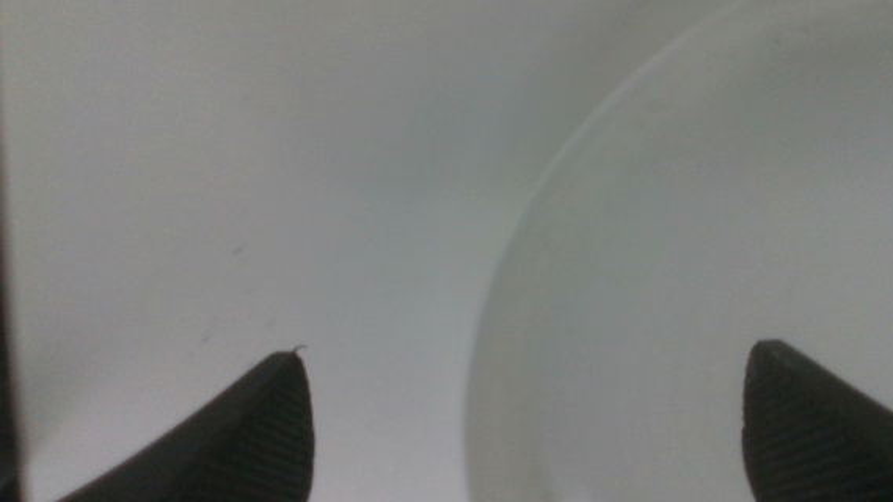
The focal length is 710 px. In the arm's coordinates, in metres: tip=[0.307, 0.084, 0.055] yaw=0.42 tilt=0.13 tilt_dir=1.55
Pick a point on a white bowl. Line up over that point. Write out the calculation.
White bowl: pixel (785, 173)
Going straight down, the gripper lands at: (515, 308)
Error right in the image ≈ 0.060 m
Error up in the image ≈ 0.026 m
Image right, in the arm's axes = (cos(yaw), sin(yaw)) = (cos(0.42), sin(0.42)) = (0.913, 0.408)
Image up, in the arm's axes = (-sin(yaw), cos(yaw)) = (-0.408, 0.913)
Move = error right · image right + error up · image up = 0.060 · (0.913, 0.408) + 0.026 · (-0.408, 0.913) = (0.044, 0.048) m
Target = tip + move = (0.307, 0.084) + (0.044, 0.048) = (0.351, 0.132) m
Length of the move = √(0.044² + 0.048²) = 0.065 m
Lined up before the move (within 0.02 m)? 0.065 ≥ 0.02, so no
